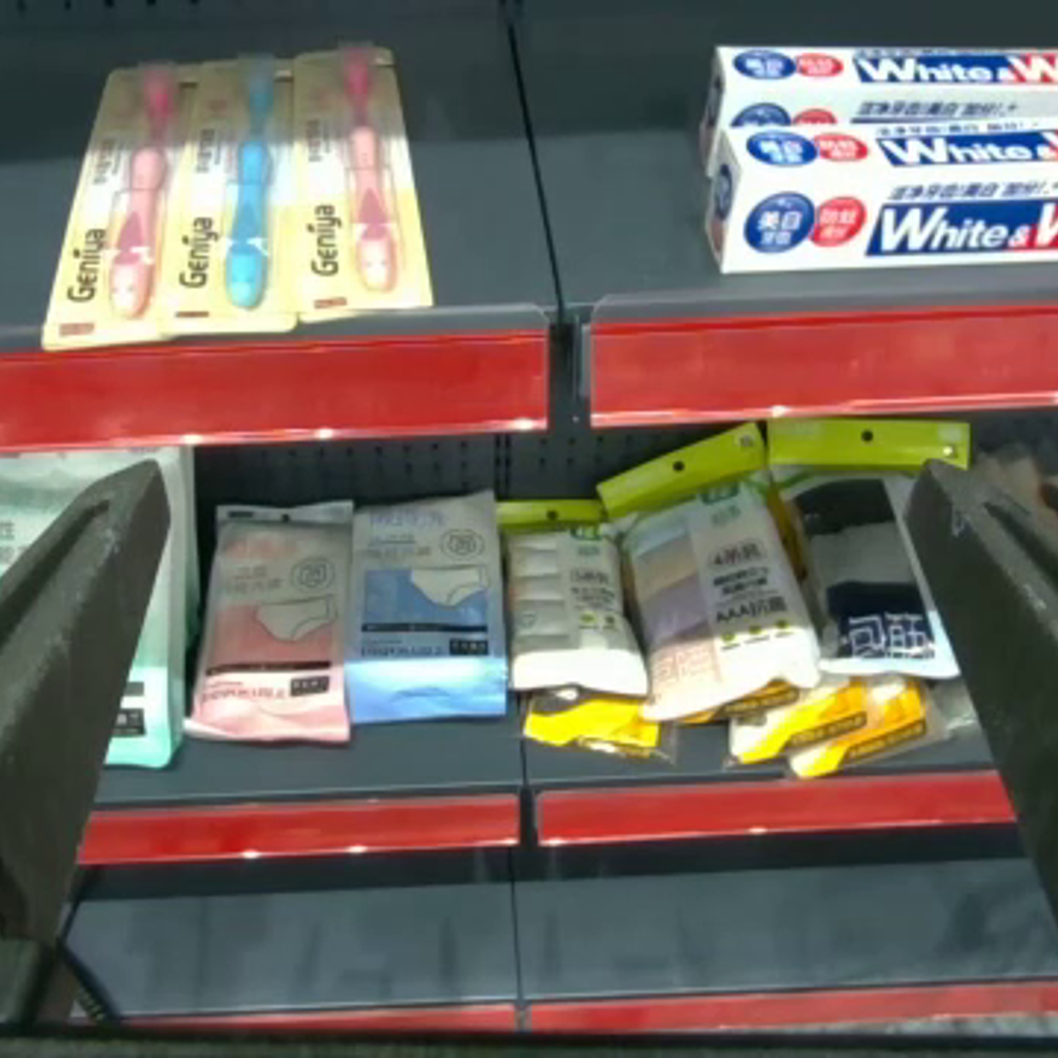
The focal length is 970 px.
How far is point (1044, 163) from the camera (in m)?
0.351
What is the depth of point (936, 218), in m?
0.363
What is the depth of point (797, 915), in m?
0.979
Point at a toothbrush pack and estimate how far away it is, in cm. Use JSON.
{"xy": [360, 260], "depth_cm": 38.4}
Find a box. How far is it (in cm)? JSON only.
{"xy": [1044, 189], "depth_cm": 35.8}
